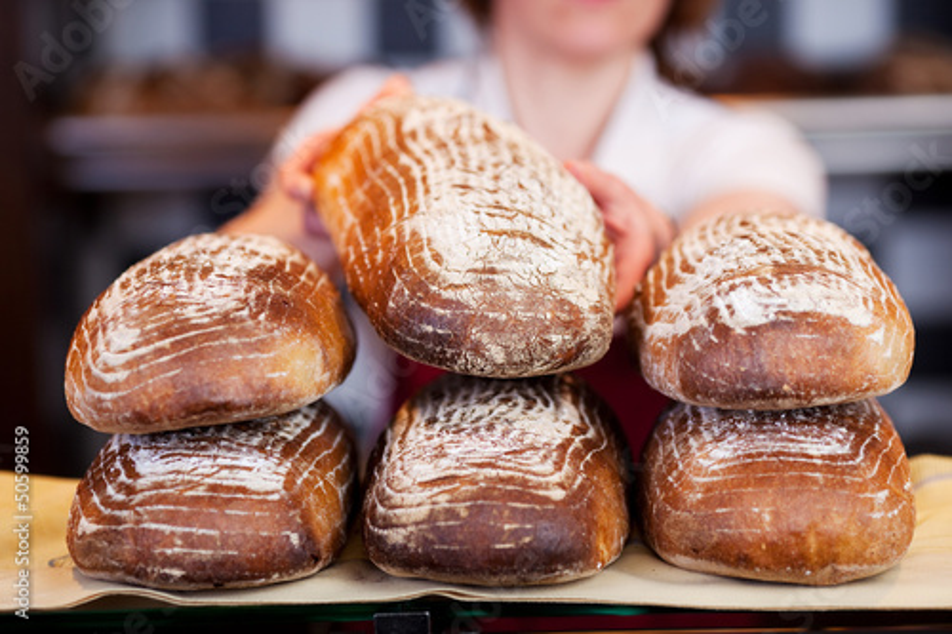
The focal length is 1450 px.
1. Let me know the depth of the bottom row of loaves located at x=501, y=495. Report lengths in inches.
31.3
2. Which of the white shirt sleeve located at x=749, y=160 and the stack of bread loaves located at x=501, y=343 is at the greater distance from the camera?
white shirt sleeve
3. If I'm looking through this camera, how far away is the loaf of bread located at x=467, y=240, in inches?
32.7
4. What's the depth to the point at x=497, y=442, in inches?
32.5
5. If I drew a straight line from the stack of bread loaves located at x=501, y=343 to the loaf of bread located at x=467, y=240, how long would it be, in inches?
2.7
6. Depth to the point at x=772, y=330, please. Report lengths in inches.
31.8
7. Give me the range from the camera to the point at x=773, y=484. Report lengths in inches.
31.9
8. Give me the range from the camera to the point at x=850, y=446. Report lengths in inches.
32.5
